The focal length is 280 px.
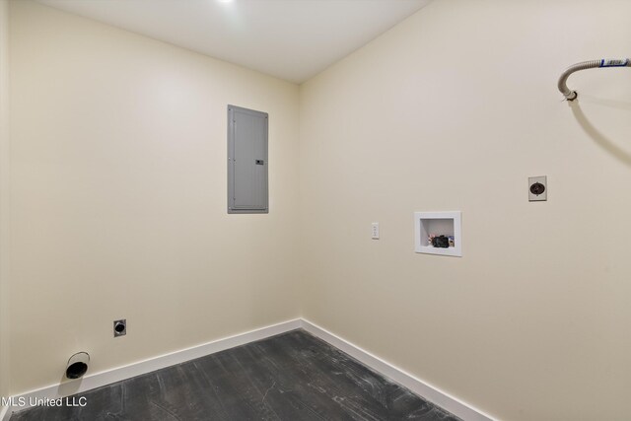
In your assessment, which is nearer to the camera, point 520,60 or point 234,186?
point 520,60

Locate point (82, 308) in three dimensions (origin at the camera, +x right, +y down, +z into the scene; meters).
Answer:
(-1.58, 0.66, 1.90)

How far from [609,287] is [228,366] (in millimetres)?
2347

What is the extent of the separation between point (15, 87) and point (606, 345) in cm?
338

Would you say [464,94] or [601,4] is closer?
[601,4]

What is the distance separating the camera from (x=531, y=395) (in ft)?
4.52

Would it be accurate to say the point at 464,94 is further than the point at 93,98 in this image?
No

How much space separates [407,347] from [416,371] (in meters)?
0.15

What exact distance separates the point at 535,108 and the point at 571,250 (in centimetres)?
68

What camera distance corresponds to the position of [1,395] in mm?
1560

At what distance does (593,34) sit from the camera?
3.94 feet

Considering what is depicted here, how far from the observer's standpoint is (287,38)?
86.2 inches

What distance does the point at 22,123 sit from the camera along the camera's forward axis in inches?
68.4

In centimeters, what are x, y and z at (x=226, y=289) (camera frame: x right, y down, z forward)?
(-79, 70, 250)

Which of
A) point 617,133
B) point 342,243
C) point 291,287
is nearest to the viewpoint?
point 617,133

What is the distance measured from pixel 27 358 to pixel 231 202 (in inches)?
64.1

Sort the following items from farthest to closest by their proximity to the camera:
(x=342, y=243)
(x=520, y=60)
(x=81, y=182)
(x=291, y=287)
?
(x=291, y=287) → (x=342, y=243) → (x=81, y=182) → (x=520, y=60)

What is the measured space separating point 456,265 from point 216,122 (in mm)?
2187

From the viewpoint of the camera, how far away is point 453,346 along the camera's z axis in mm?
1687

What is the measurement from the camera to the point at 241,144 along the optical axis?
259 centimetres

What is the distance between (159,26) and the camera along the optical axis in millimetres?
2029

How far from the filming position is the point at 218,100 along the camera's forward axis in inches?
97.7

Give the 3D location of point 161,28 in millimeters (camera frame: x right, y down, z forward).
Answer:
(-1128, -1333, 2051)
